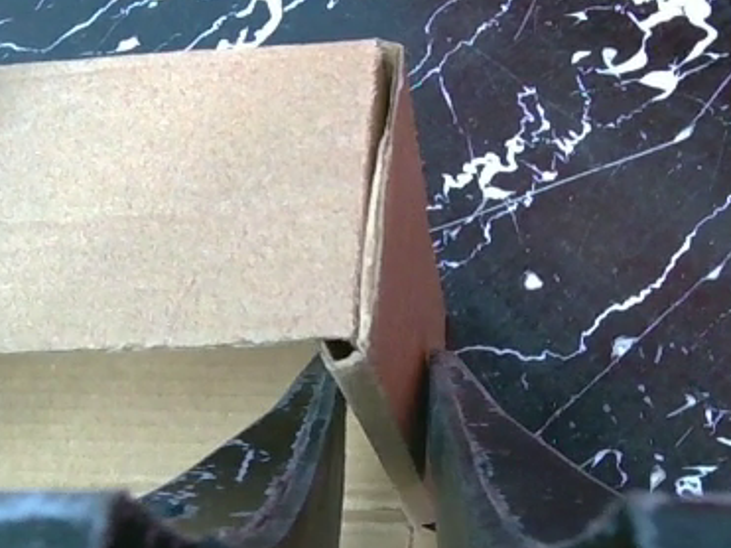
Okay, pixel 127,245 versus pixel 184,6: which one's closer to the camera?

pixel 127,245

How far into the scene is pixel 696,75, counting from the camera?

about 21.3 cm

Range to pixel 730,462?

about 16.4 cm

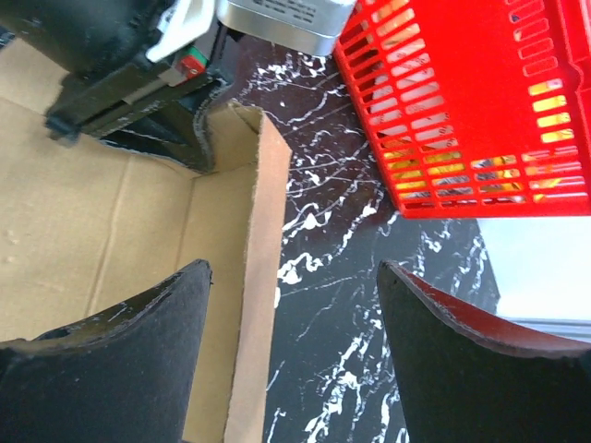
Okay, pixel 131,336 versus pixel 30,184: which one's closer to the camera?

pixel 131,336

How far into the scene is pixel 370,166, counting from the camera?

about 46.6 cm

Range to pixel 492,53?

about 32.2 cm

